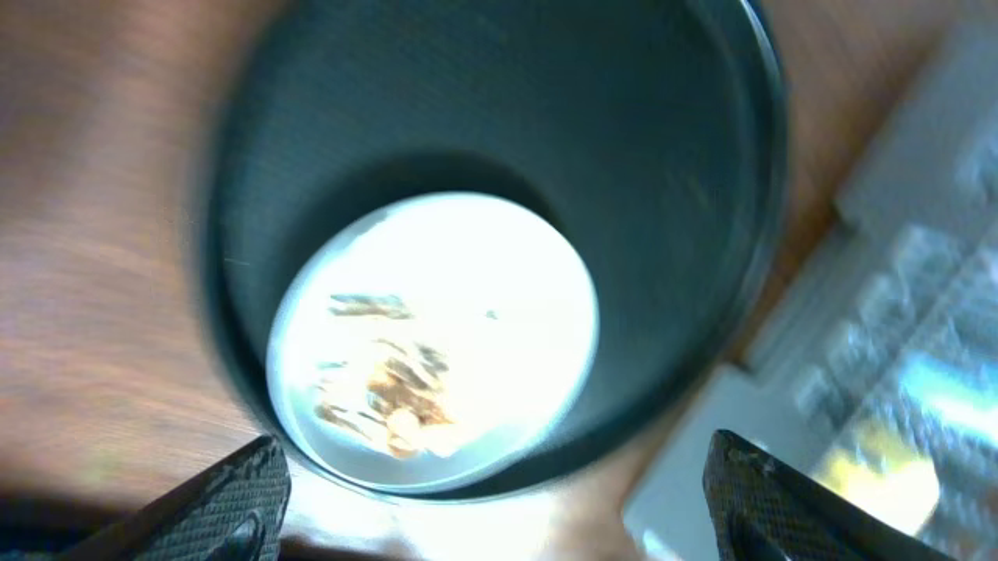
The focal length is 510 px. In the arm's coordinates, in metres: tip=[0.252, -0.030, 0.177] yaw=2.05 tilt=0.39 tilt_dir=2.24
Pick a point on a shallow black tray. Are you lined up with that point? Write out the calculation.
Shallow black tray: pixel (590, 108)
Going straight down, the gripper lands at: (361, 218)
Offset right in the picture: about 0.130 m
Offset up in the picture: about 0.051 m
Picture right, in the arm's axes = (cos(yaw), sin(yaw)) = (cos(2.05), sin(2.05)) = (-0.461, 0.887)
Picture up, in the arm's axes = (-sin(yaw), cos(yaw)) = (-0.887, -0.461)
Move = offset right * picture right + offset up * picture up = 0.130 * (-0.461, 0.887) + 0.051 * (-0.887, -0.461) = (-0.105, 0.092) m
Target = tip + move = (0.252, -0.030) + (-0.105, 0.092) = (0.147, 0.062) m
Distance to move = sqrt((-0.105)^2 + 0.092^2) = 0.140 m
Lined up (within 0.02 m)? 0.140 >= 0.02, so no
